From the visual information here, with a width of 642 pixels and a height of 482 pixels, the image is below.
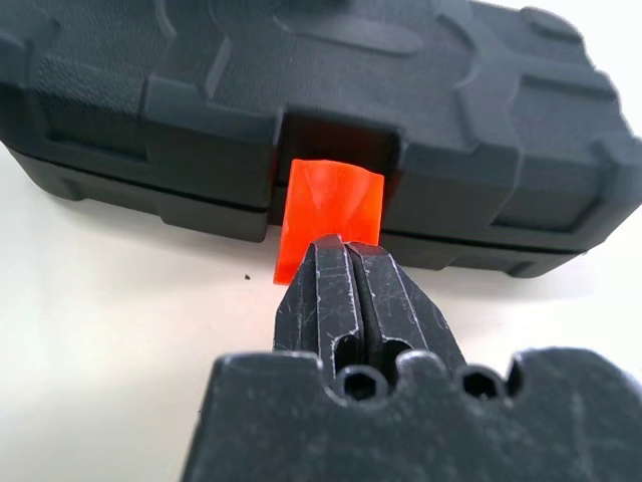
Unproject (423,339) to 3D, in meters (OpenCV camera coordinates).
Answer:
(0.017, 0.016, 0.062)

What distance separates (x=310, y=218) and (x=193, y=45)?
0.220ft

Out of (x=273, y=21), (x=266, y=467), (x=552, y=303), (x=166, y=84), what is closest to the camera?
(x=266, y=467)

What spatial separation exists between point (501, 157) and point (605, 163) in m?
0.04

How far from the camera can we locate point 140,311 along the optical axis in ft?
0.45

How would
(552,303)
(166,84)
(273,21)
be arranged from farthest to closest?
(552,303) → (273,21) → (166,84)

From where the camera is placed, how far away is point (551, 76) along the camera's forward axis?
0.15m

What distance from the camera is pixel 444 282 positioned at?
16.1 cm

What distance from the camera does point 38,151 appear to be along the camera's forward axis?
0.395 feet

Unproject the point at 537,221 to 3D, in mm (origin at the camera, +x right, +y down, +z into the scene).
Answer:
(74, -6, 132)

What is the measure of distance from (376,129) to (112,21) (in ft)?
0.29

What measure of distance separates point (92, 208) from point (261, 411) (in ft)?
0.46

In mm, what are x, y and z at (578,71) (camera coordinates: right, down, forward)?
(104, -66, 156)

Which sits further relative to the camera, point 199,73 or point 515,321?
point 515,321

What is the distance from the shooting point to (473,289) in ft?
0.54

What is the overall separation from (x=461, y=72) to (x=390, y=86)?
3.3cm

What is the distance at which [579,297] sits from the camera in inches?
6.87

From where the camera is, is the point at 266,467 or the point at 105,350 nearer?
the point at 266,467

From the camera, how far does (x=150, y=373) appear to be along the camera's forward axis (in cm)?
12.6

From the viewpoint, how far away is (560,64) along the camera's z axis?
0.16m

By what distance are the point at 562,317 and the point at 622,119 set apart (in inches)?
3.18

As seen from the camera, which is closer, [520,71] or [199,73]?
[199,73]

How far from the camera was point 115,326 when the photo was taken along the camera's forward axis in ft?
0.43
